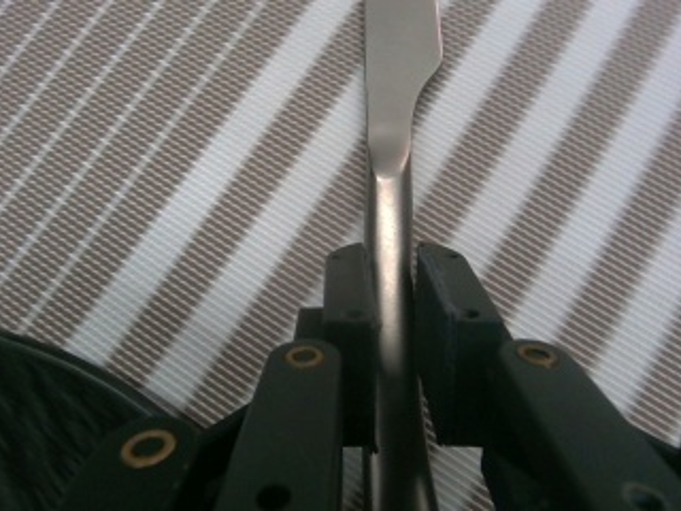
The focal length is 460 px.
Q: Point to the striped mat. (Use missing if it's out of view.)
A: (111, 160)
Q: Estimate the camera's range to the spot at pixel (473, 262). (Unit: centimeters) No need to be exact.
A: Approximately 12 cm.
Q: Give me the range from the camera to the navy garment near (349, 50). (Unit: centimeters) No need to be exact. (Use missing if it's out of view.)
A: missing
